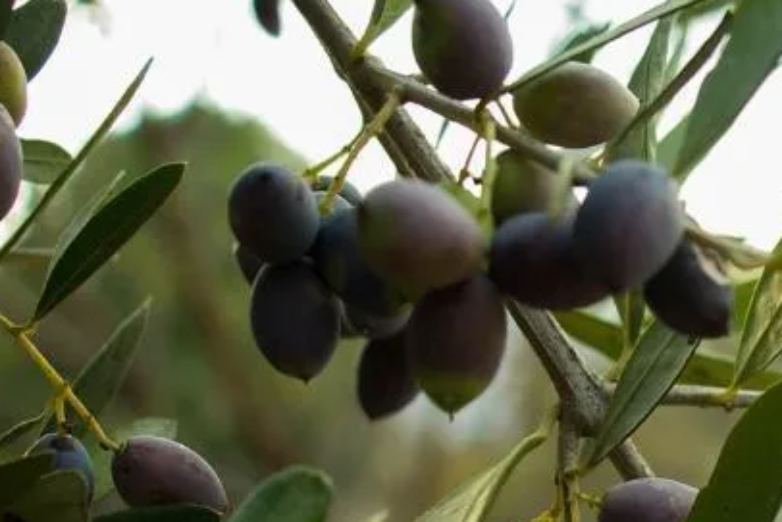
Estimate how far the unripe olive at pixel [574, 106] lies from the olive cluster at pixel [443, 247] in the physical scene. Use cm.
The olive cluster at pixel [443, 247] and the unripe olive at pixel [574, 106] sit about 6.4 centimeters from each other.
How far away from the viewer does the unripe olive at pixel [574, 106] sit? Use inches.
Looking through the camera, the unripe olive at pixel [574, 106] is about 14.1 inches away.
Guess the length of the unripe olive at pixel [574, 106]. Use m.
In real life, the unripe olive at pixel [574, 106] is about 0.020 meters long.
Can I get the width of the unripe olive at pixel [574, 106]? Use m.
The unripe olive at pixel [574, 106] measures 0.013 meters across.
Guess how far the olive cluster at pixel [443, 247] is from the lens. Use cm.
Measured from the camera, the olive cluster at pixel [443, 247] is 30.1 centimeters away.
